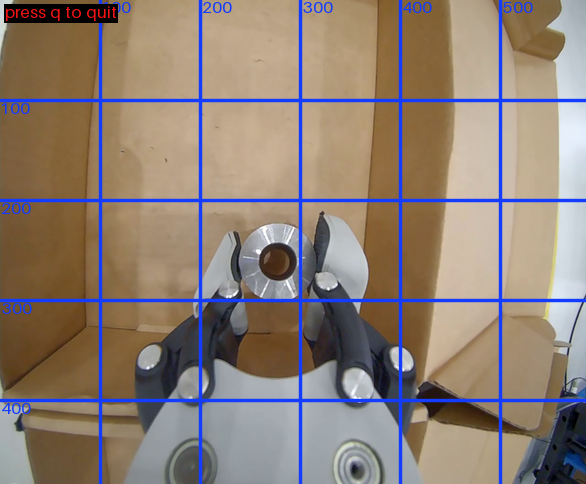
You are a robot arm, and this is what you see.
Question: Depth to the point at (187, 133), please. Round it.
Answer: Approx. 15 centimeters

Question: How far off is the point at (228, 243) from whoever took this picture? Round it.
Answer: Approx. 11 centimeters

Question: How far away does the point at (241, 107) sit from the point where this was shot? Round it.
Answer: Approx. 15 centimeters

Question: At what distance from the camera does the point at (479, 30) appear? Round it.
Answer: Approx. 13 centimeters

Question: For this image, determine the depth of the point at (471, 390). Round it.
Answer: Approx. 12 centimeters

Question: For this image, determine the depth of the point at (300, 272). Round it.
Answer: Approx. 11 centimeters

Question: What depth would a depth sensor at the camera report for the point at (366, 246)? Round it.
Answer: Approx. 17 centimeters

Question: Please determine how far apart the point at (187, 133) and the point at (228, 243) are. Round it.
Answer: Approx. 9 centimeters

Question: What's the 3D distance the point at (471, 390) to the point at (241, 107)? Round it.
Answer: Approx. 23 centimeters

